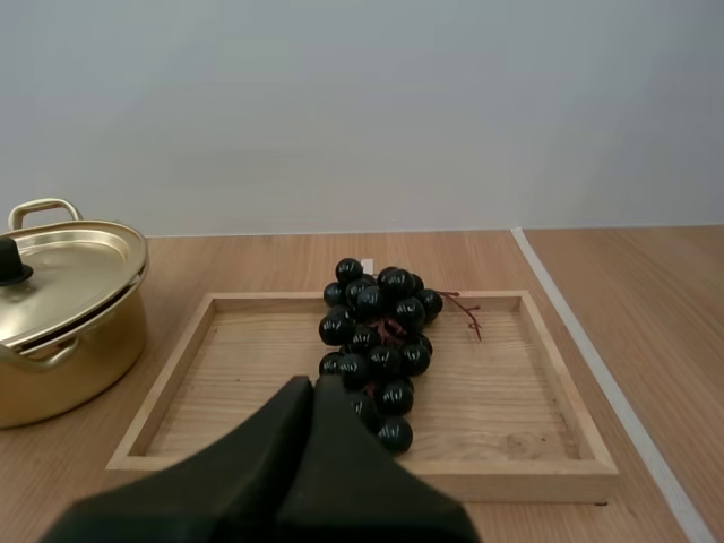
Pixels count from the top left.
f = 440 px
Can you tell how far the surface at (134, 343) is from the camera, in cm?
about 31.9 centimeters
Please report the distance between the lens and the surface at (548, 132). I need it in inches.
about 16.8 inches
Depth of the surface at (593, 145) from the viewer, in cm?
about 43.2 centimeters
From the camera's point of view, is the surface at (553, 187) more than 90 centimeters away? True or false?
false
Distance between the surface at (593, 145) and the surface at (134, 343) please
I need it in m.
about 0.448 meters
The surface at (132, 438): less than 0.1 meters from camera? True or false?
false
